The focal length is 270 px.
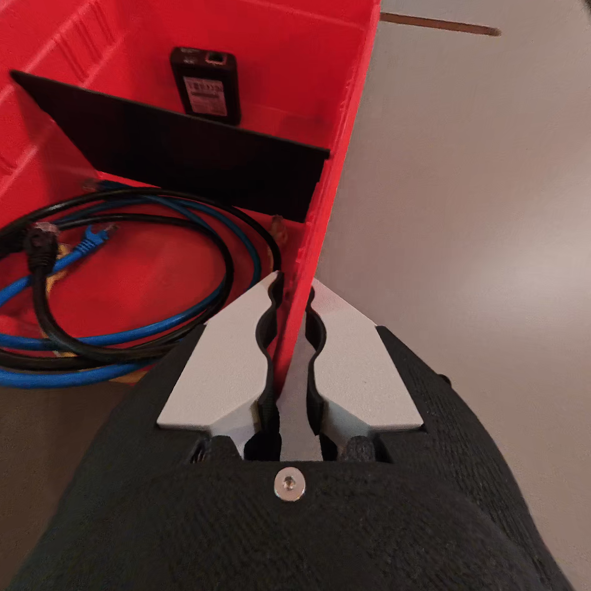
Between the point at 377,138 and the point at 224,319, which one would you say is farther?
the point at 377,138

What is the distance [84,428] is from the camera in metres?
0.171

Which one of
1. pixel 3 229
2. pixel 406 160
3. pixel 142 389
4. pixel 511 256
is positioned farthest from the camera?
pixel 406 160

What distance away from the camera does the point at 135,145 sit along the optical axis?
18.4 centimetres

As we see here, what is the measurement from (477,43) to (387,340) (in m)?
0.480

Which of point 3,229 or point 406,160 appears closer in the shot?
point 3,229

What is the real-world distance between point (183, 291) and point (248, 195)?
88 mm

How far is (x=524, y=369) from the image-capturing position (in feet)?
0.678

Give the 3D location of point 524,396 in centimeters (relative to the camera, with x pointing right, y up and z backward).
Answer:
(16.9, -7.5, -19.9)

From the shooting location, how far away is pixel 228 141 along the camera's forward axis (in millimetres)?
162

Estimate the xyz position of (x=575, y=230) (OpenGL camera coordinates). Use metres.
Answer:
(0.265, 0.061, -0.257)

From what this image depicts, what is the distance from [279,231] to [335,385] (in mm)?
156

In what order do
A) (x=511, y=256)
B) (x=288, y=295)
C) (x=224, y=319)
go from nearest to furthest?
1. (x=224, y=319)
2. (x=288, y=295)
3. (x=511, y=256)

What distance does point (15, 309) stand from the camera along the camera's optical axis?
17.4cm

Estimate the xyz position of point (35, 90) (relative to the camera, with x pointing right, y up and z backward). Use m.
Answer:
(-0.158, 0.124, -0.162)

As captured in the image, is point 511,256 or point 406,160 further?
point 406,160

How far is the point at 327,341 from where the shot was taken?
3.51 inches

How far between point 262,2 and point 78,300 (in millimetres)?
264

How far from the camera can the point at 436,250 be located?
23.9cm

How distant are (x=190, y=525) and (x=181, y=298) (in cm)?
17.4

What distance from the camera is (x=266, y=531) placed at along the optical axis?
0.143 feet

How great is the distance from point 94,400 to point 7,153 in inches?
6.43

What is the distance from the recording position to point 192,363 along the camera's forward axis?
0.081m
